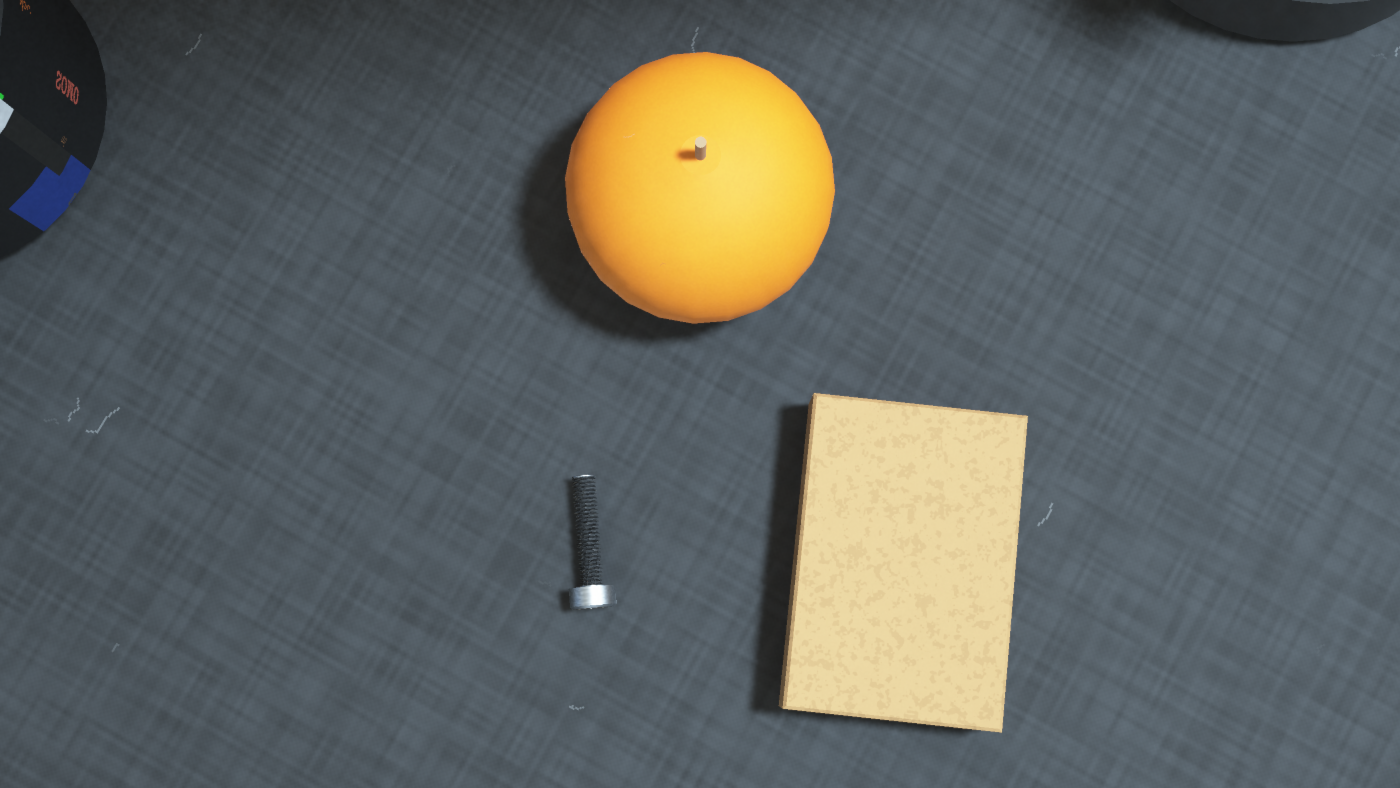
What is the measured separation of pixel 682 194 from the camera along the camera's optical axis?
15.46 inches

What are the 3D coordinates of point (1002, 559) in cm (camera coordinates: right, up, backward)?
(7.2, -3.9, -42.0)

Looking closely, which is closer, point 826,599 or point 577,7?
point 826,599

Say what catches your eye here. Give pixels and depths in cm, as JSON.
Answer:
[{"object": "bolt", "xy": [588, 550], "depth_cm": 43.2}]

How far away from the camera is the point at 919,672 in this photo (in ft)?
1.364

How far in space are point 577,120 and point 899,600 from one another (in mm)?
148

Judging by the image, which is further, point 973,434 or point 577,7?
point 577,7

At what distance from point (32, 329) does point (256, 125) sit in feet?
0.251

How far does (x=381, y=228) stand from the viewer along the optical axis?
45.1cm

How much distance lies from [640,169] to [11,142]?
14.4cm

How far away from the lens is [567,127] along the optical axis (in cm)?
45.5

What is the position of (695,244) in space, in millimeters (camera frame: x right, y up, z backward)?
(-1, 33, -395)

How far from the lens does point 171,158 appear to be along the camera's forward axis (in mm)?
453

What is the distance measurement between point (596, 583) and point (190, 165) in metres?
0.150

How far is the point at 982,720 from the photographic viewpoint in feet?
1.359

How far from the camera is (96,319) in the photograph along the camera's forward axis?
447 mm

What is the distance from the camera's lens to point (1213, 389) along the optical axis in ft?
1.463
